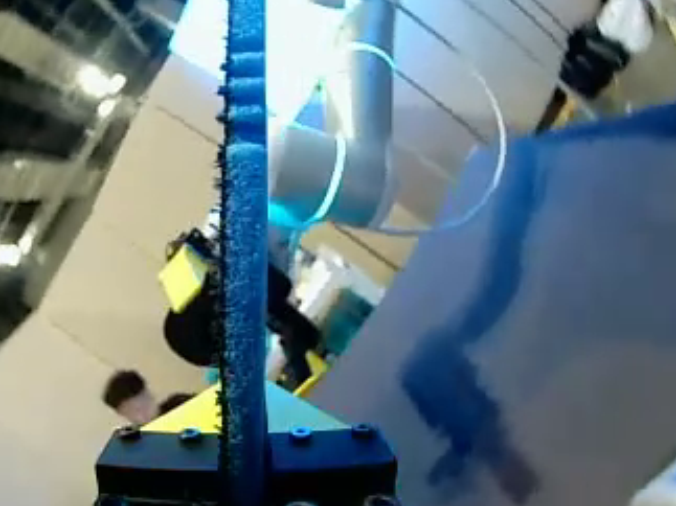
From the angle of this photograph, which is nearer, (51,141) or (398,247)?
(398,247)

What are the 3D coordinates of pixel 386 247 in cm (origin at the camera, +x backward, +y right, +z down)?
(-231.0, 25.3, -2.5)

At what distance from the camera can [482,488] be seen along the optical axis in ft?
1.354

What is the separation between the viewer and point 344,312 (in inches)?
80.22

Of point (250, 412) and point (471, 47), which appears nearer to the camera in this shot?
point (250, 412)

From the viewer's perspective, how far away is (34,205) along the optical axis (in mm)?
4881

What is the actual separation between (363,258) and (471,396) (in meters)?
1.786

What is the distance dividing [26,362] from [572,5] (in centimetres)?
386.0

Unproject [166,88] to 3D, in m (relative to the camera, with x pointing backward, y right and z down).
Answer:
(-1.989, -0.841, -0.826)

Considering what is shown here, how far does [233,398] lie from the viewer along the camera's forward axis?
70 millimetres

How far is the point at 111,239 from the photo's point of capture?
2.283 meters

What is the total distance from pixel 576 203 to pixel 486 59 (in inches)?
72.89

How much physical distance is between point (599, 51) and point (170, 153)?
232.2cm

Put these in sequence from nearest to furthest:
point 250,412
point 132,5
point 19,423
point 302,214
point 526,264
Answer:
point 250,412 < point 302,214 < point 526,264 < point 19,423 < point 132,5

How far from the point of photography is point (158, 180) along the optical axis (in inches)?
85.84

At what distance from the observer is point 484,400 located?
0.511 meters

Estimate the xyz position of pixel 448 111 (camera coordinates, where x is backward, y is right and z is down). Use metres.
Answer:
(-2.128, 0.585, -0.696)

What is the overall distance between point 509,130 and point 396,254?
905 mm

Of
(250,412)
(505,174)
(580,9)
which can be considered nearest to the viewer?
(250,412)

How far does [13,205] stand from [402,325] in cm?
559.7

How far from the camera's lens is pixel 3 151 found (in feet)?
12.479

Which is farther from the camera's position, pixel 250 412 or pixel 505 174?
pixel 505 174

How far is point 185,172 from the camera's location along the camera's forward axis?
7.110 ft
